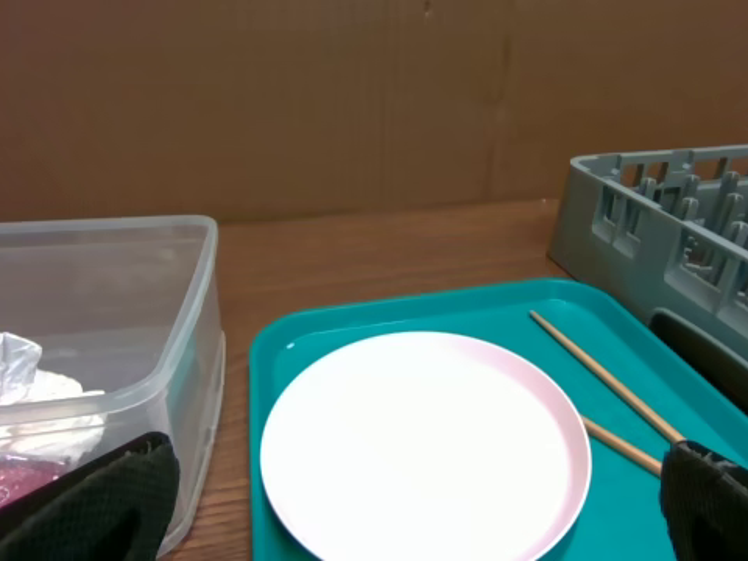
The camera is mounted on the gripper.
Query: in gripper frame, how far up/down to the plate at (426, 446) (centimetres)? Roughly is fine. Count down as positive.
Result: 15
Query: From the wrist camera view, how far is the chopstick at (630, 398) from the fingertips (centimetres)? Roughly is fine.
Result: 29
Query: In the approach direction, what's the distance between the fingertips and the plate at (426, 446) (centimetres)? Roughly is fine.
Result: 16
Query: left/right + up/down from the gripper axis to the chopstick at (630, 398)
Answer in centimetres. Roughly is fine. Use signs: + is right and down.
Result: 14, 15
